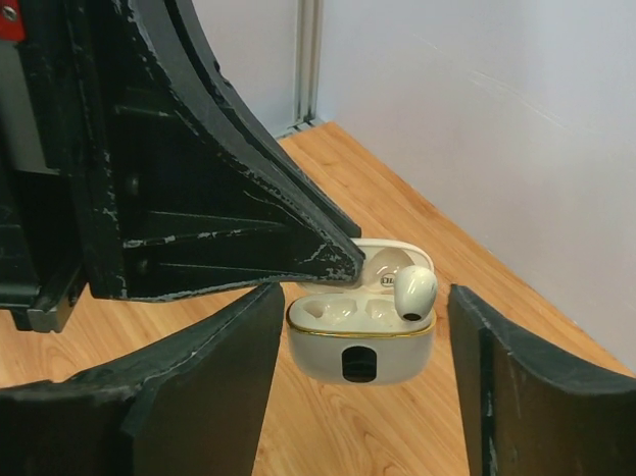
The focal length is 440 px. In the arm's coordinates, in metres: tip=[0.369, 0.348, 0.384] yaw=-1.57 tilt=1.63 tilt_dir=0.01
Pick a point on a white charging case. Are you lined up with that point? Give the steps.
White charging case: pixel (356, 346)
Where the gripper would land if lowered vertically: (360, 305)
Offset right in the picture ≈ 0.000 m
Offset up in the picture ≈ -0.013 m
Picture right, in the arm's axes = (cos(yaw), sin(yaw)) = (cos(-1.57), sin(-1.57)) = (0.001, -1.000)
Picture up, in the arm's axes = (-sin(yaw), cos(yaw)) = (1.000, 0.001)
Move = offset right × picture right + offset up × picture up = 0.000 × (0.001, -1.000) + (-0.013) × (1.000, 0.001) = (-0.013, 0.000) m
New position = tip + move = (0.369, 0.348) + (-0.013, 0.000) = (0.356, 0.348) m
Length of the move = √((-0.013)² + 0.000²) = 0.013 m
Lined up (within 0.02 m)? 0.013 < 0.02, so yes
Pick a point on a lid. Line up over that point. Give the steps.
Lid: pixel (389, 254)
Where the gripper would land if lowered vertically: (360, 305)
Offset right in the picture ≈ 0.009 m
Offset up in the picture ≈ 0.018 m
Picture right, in the arm's axes = (cos(yaw), sin(yaw)) = (cos(-1.57), sin(-1.57)) = (0.001, -1.000)
Picture up, in the arm's axes = (-sin(yaw), cos(yaw)) = (1.000, 0.001)
Move = offset right × picture right + offset up × picture up = 0.009 × (0.001, -1.000) + 0.018 × (1.000, 0.001) = (0.018, -0.009) m
New position = tip + move = (0.369, 0.348) + (0.018, -0.009) = (0.387, 0.339) m
Length of the move = √(0.018² + (-0.009)²) = 0.02012 m
Lined up to begin with (within 0.02 m)? 0.02012 ≥ 0.02, so no
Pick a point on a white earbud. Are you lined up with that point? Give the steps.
White earbud: pixel (416, 282)
Where the gripper would land if lowered vertically: (360, 305)
Offset right in the picture ≈ 0.016 m
Offset up in the picture ≈ -0.002 m
Picture right, in the arm's axes = (cos(yaw), sin(yaw)) = (cos(-1.57), sin(-1.57)) = (0.001, -1.000)
Picture up, in the arm's axes = (-sin(yaw), cos(yaw)) = (1.000, 0.001)
Move = offset right × picture right + offset up × picture up = 0.016 × (0.001, -1.000) + (-0.002) × (1.000, 0.001) = (-0.002, -0.016) m
New position = tip + move = (0.369, 0.348) + (-0.002, -0.016) = (0.367, 0.332) m
Length of the move = √((-0.002)² + (-0.016)²) = 0.016 m
Lined up (within 0.02 m)? 0.016 < 0.02, so yes
